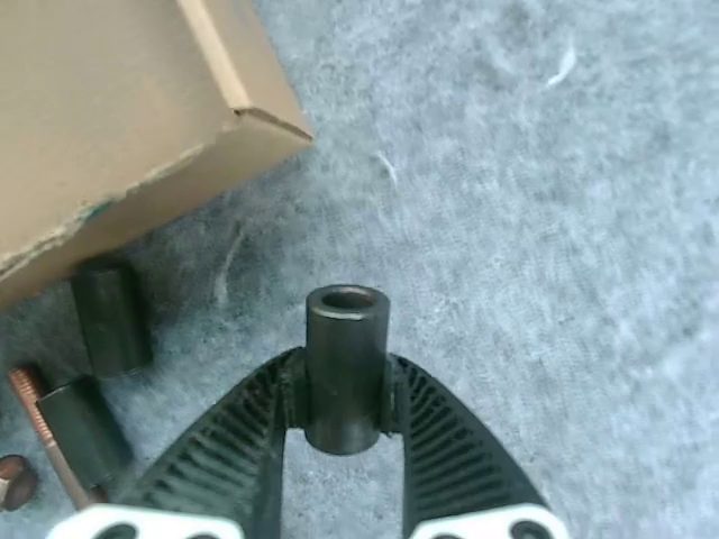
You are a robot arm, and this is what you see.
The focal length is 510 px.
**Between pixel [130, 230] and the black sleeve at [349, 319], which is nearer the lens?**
The black sleeve at [349, 319]

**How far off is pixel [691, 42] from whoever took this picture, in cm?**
13.5 cm

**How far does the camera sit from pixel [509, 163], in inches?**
5.7 in

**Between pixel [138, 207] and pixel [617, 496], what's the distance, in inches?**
6.3 in

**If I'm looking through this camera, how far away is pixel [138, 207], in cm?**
13.2 cm

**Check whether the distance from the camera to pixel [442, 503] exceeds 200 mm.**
No

